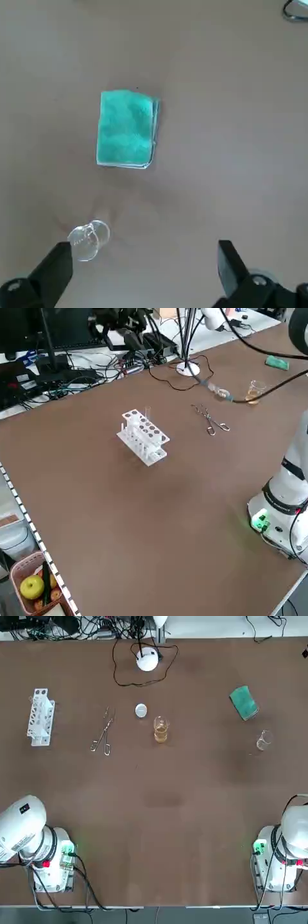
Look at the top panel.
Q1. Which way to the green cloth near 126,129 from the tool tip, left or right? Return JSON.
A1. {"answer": "left"}

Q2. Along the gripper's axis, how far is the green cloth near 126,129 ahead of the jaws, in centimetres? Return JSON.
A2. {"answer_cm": 34.3}

